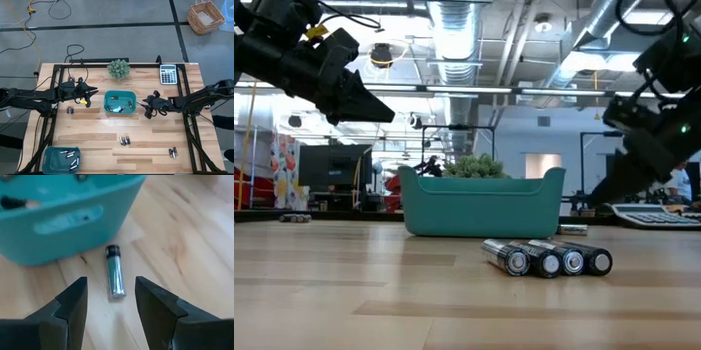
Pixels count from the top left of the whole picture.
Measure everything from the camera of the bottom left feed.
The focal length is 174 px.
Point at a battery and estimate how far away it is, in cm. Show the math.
Pixel: (114, 271)
Edges: (111, 245), (118, 298)
Apparent size = sqrt((118 - 111)^2 + (298 - 245)^2) = 53 px
Physical size ≈ 5.0 cm
Depth = focal length * physical size / apparent size = 174 * 5.0 / 53 = 16.4 cm
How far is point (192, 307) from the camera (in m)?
0.066
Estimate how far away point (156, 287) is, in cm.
8.7
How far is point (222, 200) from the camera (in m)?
0.216
